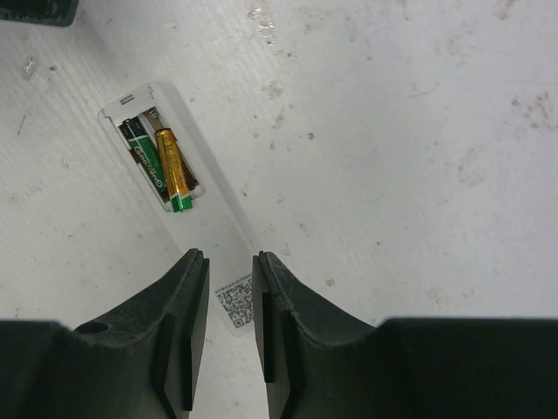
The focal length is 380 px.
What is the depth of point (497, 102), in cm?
21.9
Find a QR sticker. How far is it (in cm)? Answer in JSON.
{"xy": [235, 292], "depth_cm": 21.6}
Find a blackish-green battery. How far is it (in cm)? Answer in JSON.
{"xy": [132, 130], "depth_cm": 18.8}
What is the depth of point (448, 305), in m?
0.256
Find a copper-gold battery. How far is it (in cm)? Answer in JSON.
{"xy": [171, 163], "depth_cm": 19.2}
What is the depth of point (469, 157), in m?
0.227
